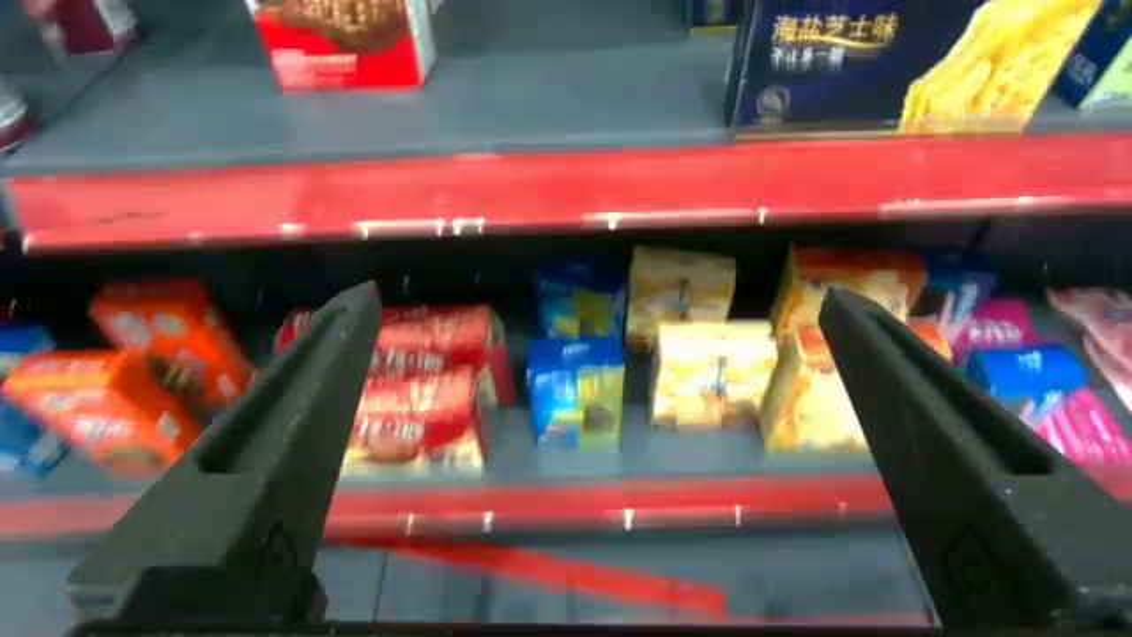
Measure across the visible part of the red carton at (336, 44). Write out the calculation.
True size ≈ 9.6 cm
Opposite edges: (266, 44), (432, 44)
Apparent size = 432 - 266 = 166 px
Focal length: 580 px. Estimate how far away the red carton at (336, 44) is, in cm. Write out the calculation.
Distance from the camera = focal length × true size / apparent size = 580 × 9.6 / 166 = 33.5 cm
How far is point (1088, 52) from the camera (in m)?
0.310
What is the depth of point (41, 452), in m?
0.607
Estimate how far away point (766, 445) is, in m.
0.625
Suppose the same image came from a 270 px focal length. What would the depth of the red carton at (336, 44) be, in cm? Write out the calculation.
Distance from the camera = focal length × true size / apparent size = 270 × 9.6 / 166 = 15.6 cm
